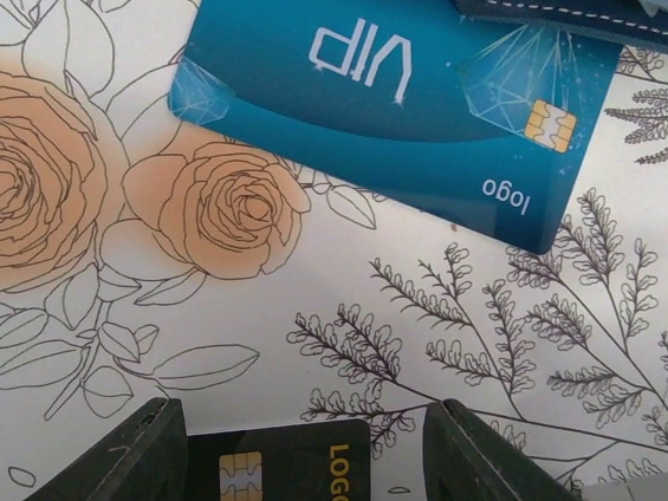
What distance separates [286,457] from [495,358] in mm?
50

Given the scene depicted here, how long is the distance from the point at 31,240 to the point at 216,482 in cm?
5.9

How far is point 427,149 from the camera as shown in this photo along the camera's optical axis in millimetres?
105

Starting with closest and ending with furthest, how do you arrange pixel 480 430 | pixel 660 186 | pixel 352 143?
pixel 480 430 < pixel 352 143 < pixel 660 186

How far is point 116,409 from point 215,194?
45 millimetres

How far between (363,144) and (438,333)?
0.04 metres

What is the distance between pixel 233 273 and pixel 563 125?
77mm

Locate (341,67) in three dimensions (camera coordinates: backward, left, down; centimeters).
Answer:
(-9.8, -0.1, -3.5)

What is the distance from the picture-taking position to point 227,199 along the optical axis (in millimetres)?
96

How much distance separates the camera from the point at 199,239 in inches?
3.75

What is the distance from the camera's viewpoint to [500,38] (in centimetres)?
10.6

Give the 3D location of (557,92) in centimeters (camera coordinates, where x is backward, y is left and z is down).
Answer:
(-11.1, -4.7, -3.4)

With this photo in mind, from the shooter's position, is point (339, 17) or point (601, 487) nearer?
point (339, 17)

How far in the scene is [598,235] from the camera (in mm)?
119

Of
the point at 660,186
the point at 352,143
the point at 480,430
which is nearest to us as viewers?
the point at 480,430

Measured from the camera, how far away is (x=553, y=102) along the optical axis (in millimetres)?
111

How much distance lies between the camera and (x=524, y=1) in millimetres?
100

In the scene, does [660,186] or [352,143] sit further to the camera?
[660,186]

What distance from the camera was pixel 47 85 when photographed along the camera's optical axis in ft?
0.28

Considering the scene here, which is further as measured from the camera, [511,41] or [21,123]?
[511,41]

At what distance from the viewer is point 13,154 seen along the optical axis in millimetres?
85

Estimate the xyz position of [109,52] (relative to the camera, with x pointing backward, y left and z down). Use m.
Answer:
(-0.087, 0.040, -0.035)

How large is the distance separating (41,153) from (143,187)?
0.02 metres
